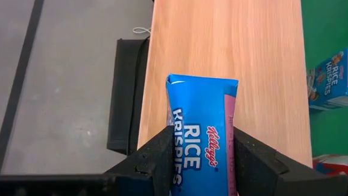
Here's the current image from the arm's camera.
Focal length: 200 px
Between the light wooden plank shelf at [229, 49] and the point at [158, 145], the more distant from the lens is the light wooden plank shelf at [229, 49].
From the camera's viewpoint, the farther of the point at [166, 143] and the point at [101, 131] is the point at [101, 131].
The point at [286, 52] appears at a camera distance of 24.9 centimeters.
The distance from the camera to the point at [77, 63] comes out to 136.6 centimeters.
In this image, the depth of the point at [334, 5] is roughly 41.7 centimeters.
The Euclidean distance from the point at [130, 162] to the light wooden plank shelf at [229, 49] measures 22.8 centimeters.
